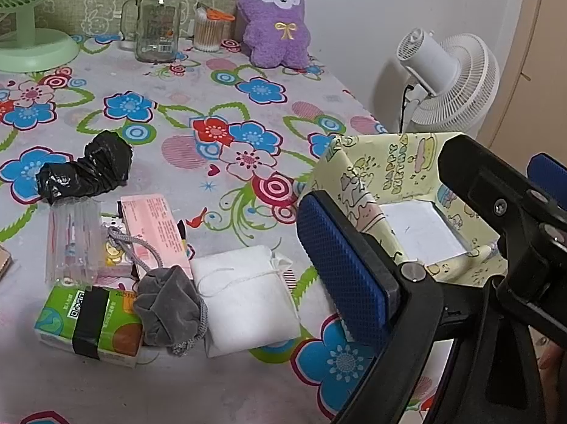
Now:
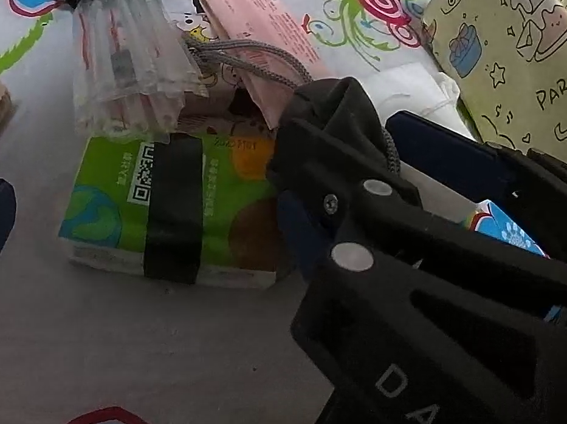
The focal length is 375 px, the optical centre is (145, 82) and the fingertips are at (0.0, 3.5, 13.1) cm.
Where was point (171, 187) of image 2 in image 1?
[89, 312]
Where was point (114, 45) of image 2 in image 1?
[68, 238]
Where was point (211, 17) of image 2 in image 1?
[125, 222]
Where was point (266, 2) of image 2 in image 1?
[160, 212]
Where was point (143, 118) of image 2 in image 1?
[80, 278]
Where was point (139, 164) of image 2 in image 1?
[75, 300]
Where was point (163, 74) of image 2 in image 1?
[88, 260]
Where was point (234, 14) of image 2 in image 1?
[136, 222]
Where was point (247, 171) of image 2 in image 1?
[128, 309]
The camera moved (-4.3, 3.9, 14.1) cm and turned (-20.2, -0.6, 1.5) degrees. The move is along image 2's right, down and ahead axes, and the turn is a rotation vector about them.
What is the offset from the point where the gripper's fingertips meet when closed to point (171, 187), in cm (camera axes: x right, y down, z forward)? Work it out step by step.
In image 1: (89, 312)
Lens distortion: too large to triangulate
Depth by eye ≈ 11.8 cm
Right of the camera = (x − centre x) × depth / focal length = (171 − 145) × 11.8 / 375 = 0.8 cm
Down from the camera = (y − centre y) × depth / focal length = (187 − 82) × 11.8 / 375 = 3.3 cm
Offset = (right, down, depth) − fingertips = (0.8, 3.3, 11.8) − (0.0, 3.5, 13.1) = (0.8, -0.2, -1.3) cm
Between the fingers? yes
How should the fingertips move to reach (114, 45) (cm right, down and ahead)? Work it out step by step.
In image 1: (68, 238)
Lens distortion: too large to triangulate
Depth by eye ≈ 15.3 cm
Right of the camera = (x − centre x) × depth / focal length = (114 − 145) × 15.3 / 375 = -1.3 cm
Down from the camera = (y − centre y) × depth / focal length = (45 − 82) × 15.3 / 375 = -1.5 cm
Offset = (right, down, depth) − fingertips = (-1.3, -1.5, 15.3) − (0.0, 3.5, 13.1) = (-1.3, -5.0, 2.2) cm
Between the fingers? no
